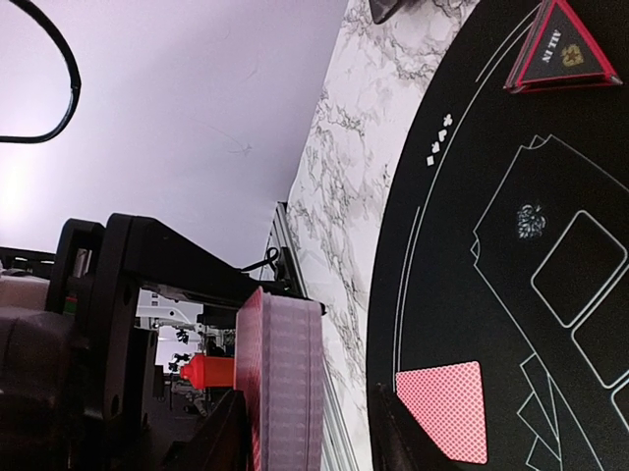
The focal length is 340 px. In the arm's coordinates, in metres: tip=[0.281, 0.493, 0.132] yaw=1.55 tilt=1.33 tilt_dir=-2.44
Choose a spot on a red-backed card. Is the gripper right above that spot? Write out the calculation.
Red-backed card: pixel (442, 396)
Where the gripper would land: (534, 365)
Gap right in the picture ≈ -0.073 m
Gap up in the picture ≈ -0.018 m
Picture right, in the arm's axes = (cos(yaw), sin(yaw)) = (cos(1.55), sin(1.55)) = (0.021, 1.000)
Picture up, in the arm's axes = (-sin(yaw), cos(yaw)) = (-1.000, 0.021)
Move = gap right × picture right + gap up × picture up = -0.073 × (0.021, 1.000) + (-0.018) × (-1.000, 0.021) = (0.016, -0.073) m
Target = tip + move = (0.281, 0.493) + (0.016, -0.073) = (0.297, 0.420) m
Length of the move = √(0.016² + (-0.073)²) = 0.075 m
Lined up (within 0.02 m)? 0.075 ≥ 0.02, so no
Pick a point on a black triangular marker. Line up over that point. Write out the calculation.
Black triangular marker: pixel (560, 56)
Where the gripper would land: (534, 365)
Gap right in the picture ≈ 0.068 m
Gap up in the picture ≈ 0.136 m
Picture right, in the arm's axes = (cos(yaw), sin(yaw)) = (cos(1.55), sin(1.55)) = (0.021, 1.000)
Picture up, in the arm's axes = (-sin(yaw), cos(yaw)) = (-1.000, 0.021)
Move = gap right × picture right + gap up × picture up = 0.068 × (0.021, 1.000) + 0.136 × (-1.000, 0.021) = (-0.135, 0.071) m
Target = tip + move = (0.281, 0.493) + (-0.135, 0.071) = (0.146, 0.564) m
Length of the move = √((-0.135)² + 0.071²) = 0.153 m
Lined up to begin with (within 0.02 m)? 0.153 ≥ 0.02, so no
